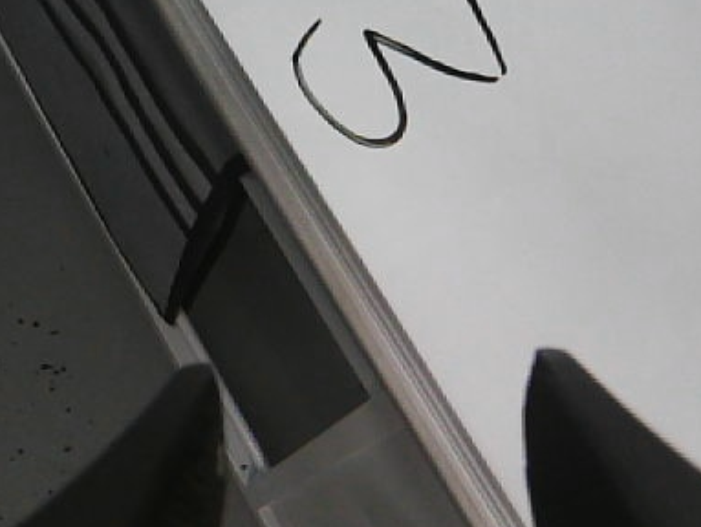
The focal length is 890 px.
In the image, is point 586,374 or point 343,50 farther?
point 343,50

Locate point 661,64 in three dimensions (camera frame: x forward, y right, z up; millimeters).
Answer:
(285, 102, 65)

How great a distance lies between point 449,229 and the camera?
334 millimetres

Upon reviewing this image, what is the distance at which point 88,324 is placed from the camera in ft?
3.799

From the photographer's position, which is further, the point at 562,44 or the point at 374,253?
the point at 374,253

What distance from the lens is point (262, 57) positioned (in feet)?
1.196

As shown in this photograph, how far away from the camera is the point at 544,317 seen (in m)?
0.320

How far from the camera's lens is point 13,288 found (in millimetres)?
1142

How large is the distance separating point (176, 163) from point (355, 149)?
0.219 metres

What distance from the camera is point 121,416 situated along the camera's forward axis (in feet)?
3.724

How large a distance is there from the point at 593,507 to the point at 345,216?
271mm

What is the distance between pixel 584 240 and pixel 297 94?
12.9 centimetres

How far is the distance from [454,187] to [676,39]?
9.3cm

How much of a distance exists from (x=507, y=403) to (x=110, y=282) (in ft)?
3.042

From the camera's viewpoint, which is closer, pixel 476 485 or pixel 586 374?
pixel 586 374

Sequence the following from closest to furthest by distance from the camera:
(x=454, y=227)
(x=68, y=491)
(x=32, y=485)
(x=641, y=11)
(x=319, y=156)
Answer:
1. (x=68, y=491)
2. (x=641, y=11)
3. (x=454, y=227)
4. (x=319, y=156)
5. (x=32, y=485)

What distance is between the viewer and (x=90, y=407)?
3.696 ft

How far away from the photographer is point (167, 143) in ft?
1.765

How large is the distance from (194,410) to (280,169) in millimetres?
273

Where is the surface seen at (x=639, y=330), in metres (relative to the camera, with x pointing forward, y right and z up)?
(0.303, 0.098, -0.022)

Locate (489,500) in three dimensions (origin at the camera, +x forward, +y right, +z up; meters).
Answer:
(0.341, 0.052, -0.087)

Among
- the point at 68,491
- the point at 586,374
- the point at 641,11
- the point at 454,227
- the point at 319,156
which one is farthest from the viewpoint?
the point at 319,156

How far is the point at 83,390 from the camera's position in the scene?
1.130 meters
